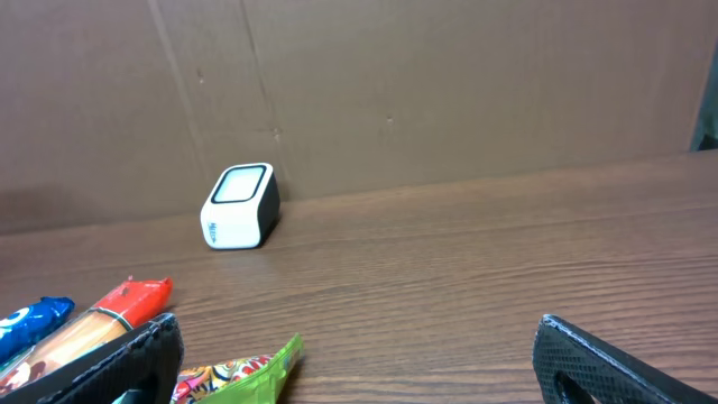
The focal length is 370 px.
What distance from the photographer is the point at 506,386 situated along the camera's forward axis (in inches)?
10.66

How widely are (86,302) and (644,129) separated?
33.15 inches

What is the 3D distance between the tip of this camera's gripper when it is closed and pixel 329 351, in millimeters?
256

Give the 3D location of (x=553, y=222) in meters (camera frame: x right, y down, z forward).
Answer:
(0.249, 0.028, 0.457)

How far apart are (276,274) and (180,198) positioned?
0.334 m

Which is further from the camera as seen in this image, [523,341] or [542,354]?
[523,341]

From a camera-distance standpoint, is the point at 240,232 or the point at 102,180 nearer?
the point at 240,232

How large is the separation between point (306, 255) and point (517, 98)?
0.400 metres

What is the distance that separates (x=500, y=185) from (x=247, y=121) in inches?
16.79

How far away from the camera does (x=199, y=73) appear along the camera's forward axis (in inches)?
22.93

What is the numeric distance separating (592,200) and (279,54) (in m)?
0.498

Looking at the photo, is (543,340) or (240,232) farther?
(240,232)

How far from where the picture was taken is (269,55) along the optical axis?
0.564 m

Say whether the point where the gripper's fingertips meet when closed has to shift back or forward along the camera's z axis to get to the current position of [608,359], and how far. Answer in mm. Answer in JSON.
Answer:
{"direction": "back", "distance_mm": 26}

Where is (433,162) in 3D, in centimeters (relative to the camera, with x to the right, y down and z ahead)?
(13.1, -6.4, 61.3)

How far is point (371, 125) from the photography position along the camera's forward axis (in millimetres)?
596

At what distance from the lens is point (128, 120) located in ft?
2.044

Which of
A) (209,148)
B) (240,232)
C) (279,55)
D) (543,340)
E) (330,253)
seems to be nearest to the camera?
(543,340)

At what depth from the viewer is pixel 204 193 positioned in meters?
0.669

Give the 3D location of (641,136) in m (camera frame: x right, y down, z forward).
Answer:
(0.453, -0.101, 0.572)

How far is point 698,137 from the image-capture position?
0.575m

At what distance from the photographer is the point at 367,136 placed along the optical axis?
605 millimetres

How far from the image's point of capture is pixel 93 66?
59.0 cm

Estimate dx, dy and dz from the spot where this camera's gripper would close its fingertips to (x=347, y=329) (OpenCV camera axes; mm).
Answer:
(-8, 89, 255)

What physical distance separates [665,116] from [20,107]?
1.064 m

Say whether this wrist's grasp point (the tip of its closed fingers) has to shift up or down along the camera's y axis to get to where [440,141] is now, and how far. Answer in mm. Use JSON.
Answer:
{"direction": "up", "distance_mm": 131}

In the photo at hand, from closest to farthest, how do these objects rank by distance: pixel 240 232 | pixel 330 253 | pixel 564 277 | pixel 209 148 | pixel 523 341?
pixel 523 341
pixel 564 277
pixel 330 253
pixel 240 232
pixel 209 148
